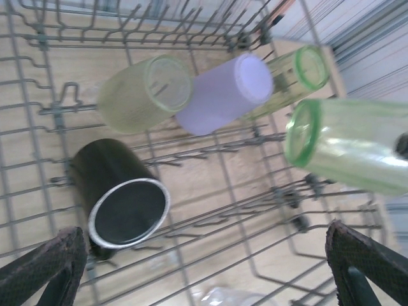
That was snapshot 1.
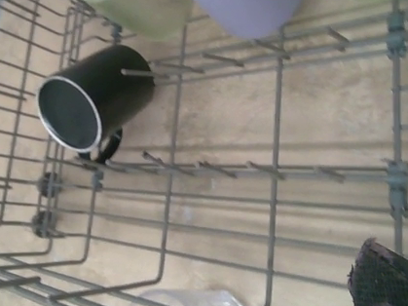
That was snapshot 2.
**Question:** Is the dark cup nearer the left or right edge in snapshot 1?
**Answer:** left

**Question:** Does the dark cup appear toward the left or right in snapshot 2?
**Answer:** left

